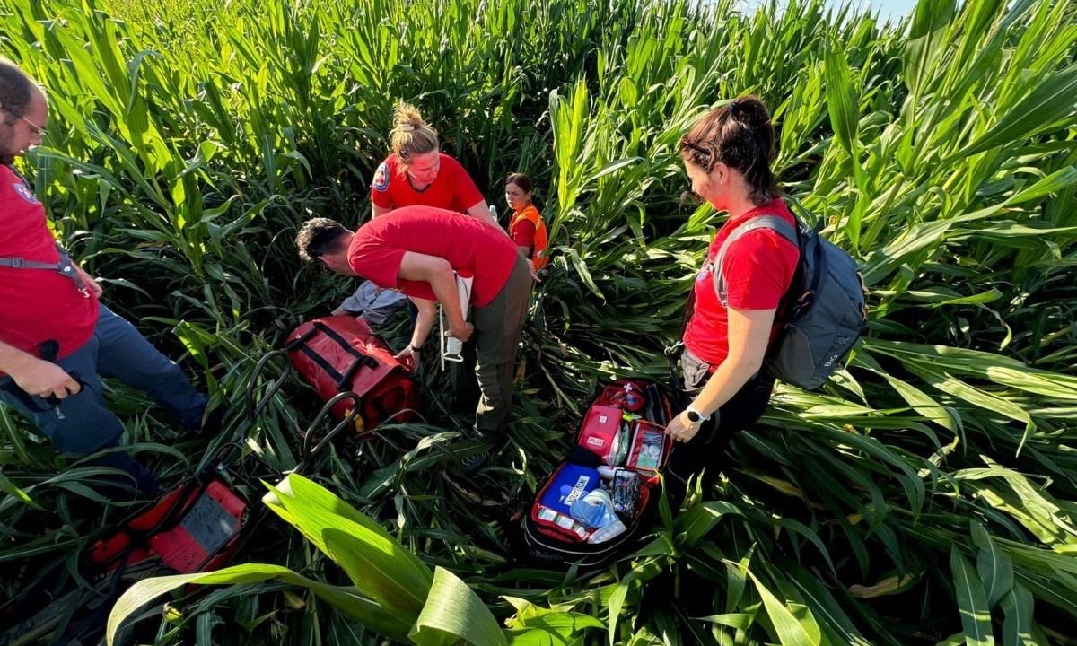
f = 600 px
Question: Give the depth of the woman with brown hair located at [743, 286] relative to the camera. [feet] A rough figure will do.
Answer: About 5 ft

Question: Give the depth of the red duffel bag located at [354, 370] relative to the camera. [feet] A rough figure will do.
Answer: About 8 ft

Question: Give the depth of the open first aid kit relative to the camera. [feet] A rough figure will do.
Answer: About 7 ft

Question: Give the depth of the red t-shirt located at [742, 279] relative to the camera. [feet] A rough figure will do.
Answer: About 5 ft

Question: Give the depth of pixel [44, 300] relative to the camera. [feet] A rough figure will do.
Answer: About 6 ft

